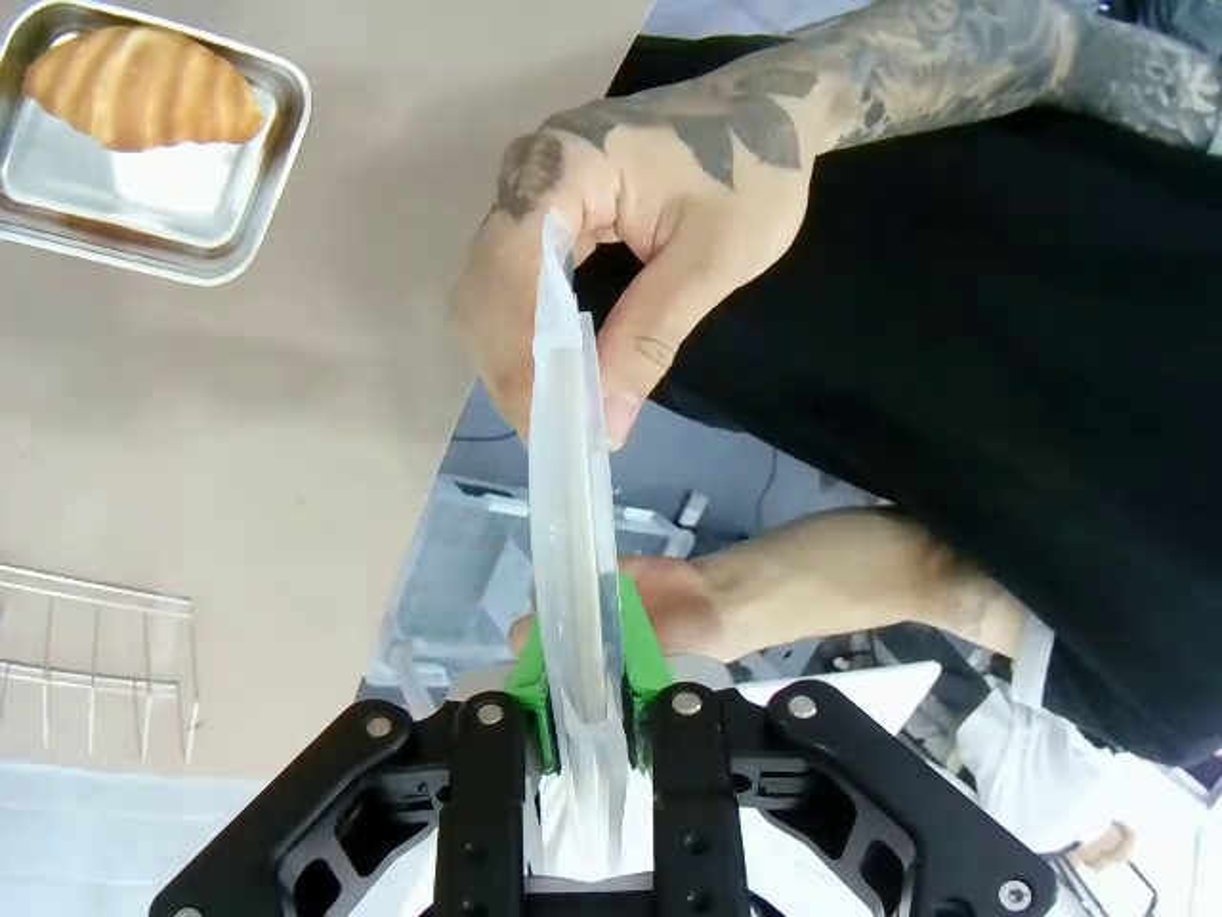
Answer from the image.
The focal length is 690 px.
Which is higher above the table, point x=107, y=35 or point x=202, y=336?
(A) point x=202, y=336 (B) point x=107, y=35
B
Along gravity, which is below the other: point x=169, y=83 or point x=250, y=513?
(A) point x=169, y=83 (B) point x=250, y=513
B
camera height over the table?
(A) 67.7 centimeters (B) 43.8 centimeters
B
